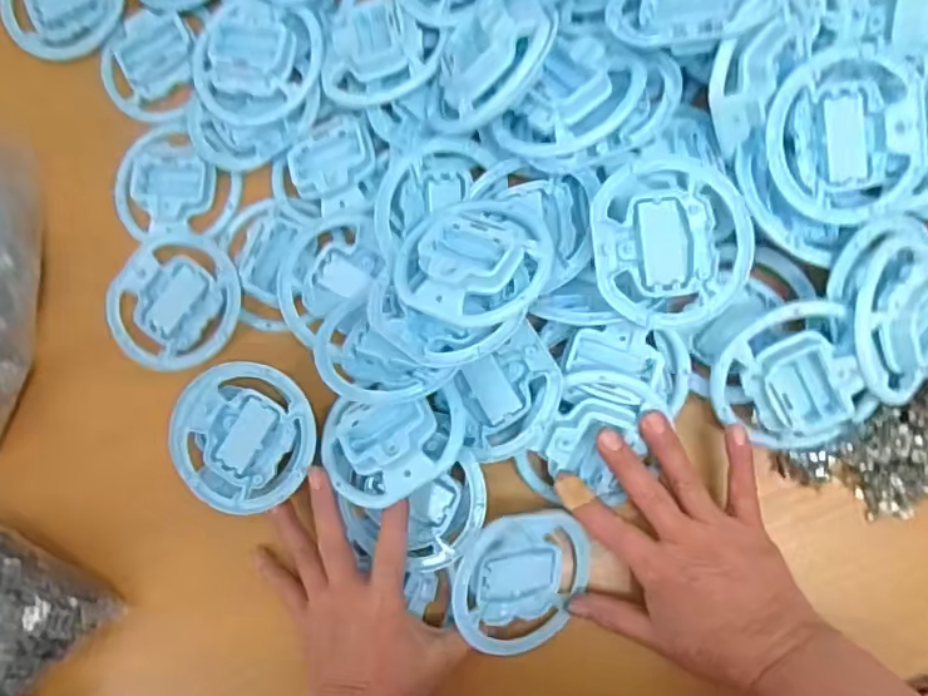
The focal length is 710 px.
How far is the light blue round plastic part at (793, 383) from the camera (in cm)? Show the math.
Opposite edges: (710, 400), (877, 400)
True size ≈ 10.8 cm
Size in pixels = 877 - 710 = 167 px
Depth = focal length · true size / size in pixels = 710 · 10.8 / 167 = 45.9 cm
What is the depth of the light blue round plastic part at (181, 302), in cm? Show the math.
Opposite edges: (173, 233), (173, 371)
True size ≈ 10.6 cm
Size in pixels = 371 - 233 = 138 px
Depth = focal length · true size / size in pixels = 710 · 10.6 / 138 = 54.5 cm
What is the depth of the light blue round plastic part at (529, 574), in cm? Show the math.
Opposite edges: (521, 514), (521, 654)
True size ≈ 9.5 cm
Size in pixels = 654 - 514 = 140 px
Depth = focal length · true size / size in pixels = 710 · 9.5 / 140 = 48.2 cm
